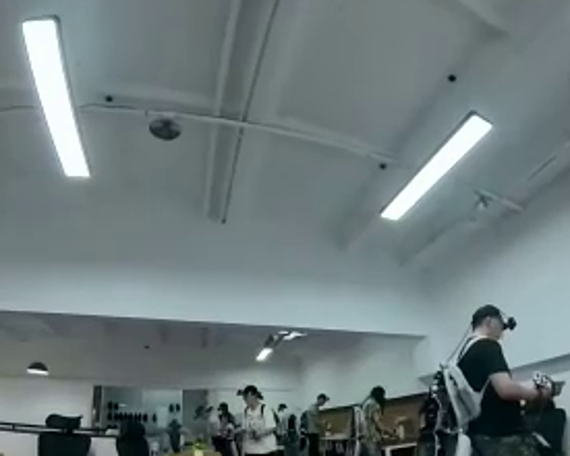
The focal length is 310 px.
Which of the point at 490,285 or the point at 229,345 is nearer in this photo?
the point at 490,285

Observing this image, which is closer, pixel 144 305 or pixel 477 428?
pixel 477 428

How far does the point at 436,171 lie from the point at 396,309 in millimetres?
2036

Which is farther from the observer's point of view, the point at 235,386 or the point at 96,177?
the point at 235,386

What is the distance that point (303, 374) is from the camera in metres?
5.232

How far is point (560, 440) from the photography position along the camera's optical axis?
1691 millimetres

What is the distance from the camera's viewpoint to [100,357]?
451.3 cm

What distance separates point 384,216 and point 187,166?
77.35 inches

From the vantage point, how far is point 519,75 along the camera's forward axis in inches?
83.96

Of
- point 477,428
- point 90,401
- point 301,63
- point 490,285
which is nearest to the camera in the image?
point 477,428

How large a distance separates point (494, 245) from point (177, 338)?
4.850m

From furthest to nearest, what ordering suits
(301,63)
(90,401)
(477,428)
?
(90,401)
(301,63)
(477,428)

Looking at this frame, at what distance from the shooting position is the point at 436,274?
3.871 meters

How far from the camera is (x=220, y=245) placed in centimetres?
351.4

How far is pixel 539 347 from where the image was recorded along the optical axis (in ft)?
7.420

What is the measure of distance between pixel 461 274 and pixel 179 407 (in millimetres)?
4687

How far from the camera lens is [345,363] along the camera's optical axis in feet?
18.360

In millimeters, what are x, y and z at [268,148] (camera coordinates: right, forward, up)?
(-153, 2998, 734)

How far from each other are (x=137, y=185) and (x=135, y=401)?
133.48 inches

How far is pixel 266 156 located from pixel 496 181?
238.3 cm

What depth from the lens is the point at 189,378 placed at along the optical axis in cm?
470.0

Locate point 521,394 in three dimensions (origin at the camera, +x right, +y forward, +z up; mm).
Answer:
(1360, 1309, -858)

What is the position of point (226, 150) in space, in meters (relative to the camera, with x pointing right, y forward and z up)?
(-0.519, 2.949, 0.711)
